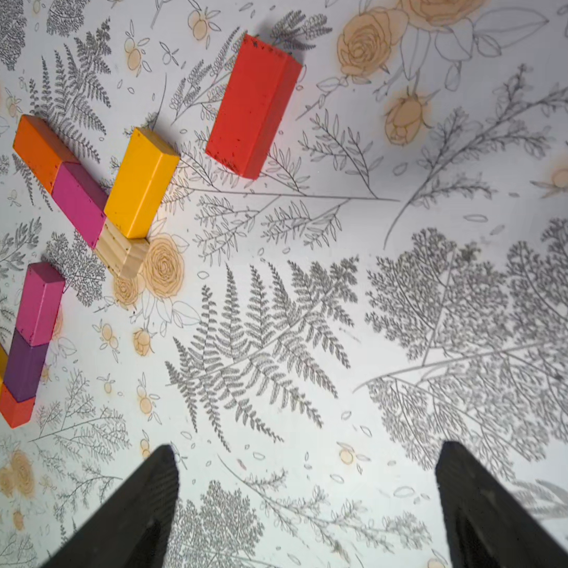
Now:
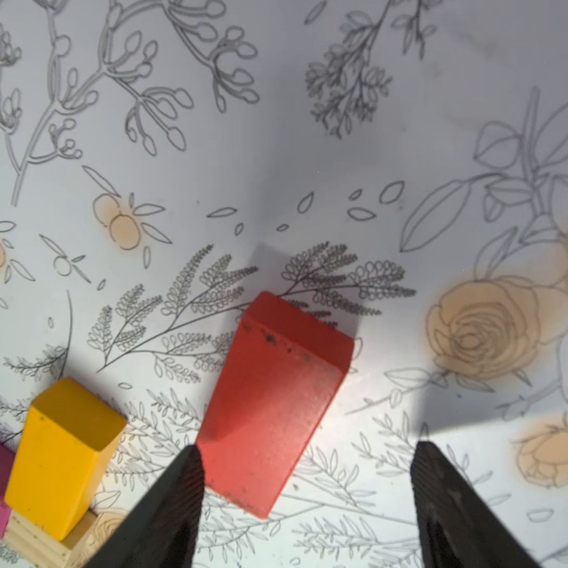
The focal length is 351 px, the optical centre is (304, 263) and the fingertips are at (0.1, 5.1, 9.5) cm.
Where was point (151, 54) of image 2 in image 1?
out of view
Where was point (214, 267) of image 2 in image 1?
[239, 39]
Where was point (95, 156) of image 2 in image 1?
out of view
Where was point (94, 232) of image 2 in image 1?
[185, 34]
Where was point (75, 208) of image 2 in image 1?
[179, 22]
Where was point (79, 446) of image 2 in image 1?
[153, 149]
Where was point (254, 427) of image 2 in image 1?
[242, 106]
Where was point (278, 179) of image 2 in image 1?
out of view
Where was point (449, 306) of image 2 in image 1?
[348, 33]
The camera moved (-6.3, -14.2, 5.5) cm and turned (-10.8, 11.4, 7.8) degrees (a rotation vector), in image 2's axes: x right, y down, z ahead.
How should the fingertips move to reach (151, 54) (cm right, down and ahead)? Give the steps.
In image 1: out of view, so can't triangulate
Depth by eye ≈ 8.9 cm
Right of the camera ≈ -3.9 cm
Down from the camera ≈ -4.9 cm
Offset = (right, down, depth) - fingertips = (-3.9, -4.9, 8.9) - (0.1, 5.1, 9.5) = (-4.0, -10.0, -0.6) cm
If I closed now, would that point be between the fingertips? no
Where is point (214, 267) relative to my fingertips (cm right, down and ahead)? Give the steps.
In image 1: (239, 39)
Lens distortion: small, but non-square pixels can throw off triangulation
Depth by eye ≈ 10.2 cm
Right of the camera = (x - centre x) * depth / focal length = (214 - 304) * 10.2 / 351 = -2.6 cm
Down from the camera = (y - centre y) * depth / focal length = (267 - 263) * 10.2 / 351 = 0.1 cm
Offset = (right, down, depth) - fingertips = (-2.6, 0.1, 10.2) - (0.1, 5.1, 9.5) = (-2.7, -5.0, 0.7) cm
If I closed now, would that point be between the fingertips? no
